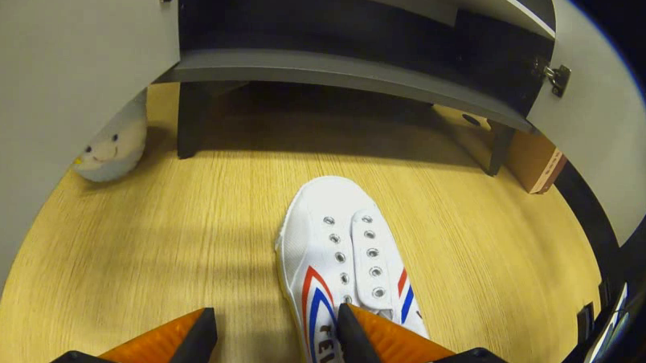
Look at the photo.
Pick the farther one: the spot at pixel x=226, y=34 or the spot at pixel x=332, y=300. The spot at pixel x=226, y=34
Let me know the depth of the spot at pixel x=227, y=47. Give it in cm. 24.9 cm
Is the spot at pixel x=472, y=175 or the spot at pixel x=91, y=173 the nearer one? The spot at pixel x=91, y=173
